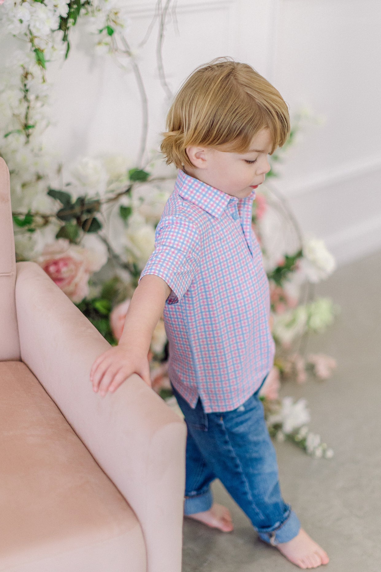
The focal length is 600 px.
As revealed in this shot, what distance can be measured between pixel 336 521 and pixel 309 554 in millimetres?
157

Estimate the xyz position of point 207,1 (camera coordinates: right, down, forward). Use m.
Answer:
(0.05, -0.81, 1.69)

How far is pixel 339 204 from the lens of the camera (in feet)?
8.50

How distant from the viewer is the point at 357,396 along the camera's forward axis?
1.89 meters

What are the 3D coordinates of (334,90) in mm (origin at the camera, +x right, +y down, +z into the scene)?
(557, -753, 2299)

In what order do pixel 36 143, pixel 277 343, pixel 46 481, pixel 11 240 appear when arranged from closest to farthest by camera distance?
1. pixel 46 481
2. pixel 11 240
3. pixel 36 143
4. pixel 277 343

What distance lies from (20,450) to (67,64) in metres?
0.98

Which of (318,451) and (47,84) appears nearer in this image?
(47,84)

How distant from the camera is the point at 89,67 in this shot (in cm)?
155

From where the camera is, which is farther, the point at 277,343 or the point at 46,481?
the point at 277,343

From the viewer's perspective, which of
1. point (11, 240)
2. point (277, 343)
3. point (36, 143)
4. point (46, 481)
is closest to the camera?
point (46, 481)

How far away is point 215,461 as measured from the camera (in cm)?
125

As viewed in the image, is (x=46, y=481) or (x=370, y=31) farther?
(x=370, y=31)

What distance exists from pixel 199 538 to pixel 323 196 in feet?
5.09

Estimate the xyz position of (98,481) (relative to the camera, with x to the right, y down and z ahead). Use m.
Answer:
(-0.14, 0.30, 0.93)

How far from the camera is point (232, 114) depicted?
39.2 inches

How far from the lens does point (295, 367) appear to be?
2.00 m

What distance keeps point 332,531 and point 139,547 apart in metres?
0.71

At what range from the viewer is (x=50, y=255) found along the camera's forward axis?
1457 millimetres

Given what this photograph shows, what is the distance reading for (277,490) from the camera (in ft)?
4.18

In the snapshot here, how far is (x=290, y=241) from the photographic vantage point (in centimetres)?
236

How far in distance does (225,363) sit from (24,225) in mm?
648

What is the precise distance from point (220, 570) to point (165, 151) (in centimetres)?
90
